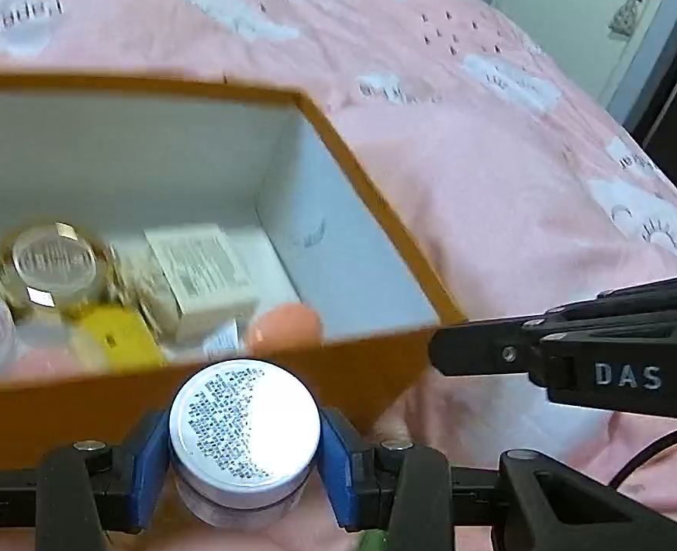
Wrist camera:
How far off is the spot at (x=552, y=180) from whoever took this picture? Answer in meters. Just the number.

0.442

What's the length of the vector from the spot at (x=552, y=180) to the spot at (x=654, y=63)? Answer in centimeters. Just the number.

193.7

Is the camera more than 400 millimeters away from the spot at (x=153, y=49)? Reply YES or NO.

YES

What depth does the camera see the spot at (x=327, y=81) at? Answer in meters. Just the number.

0.656

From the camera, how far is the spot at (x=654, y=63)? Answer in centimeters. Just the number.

188.6

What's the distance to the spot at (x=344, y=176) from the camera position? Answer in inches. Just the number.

14.5

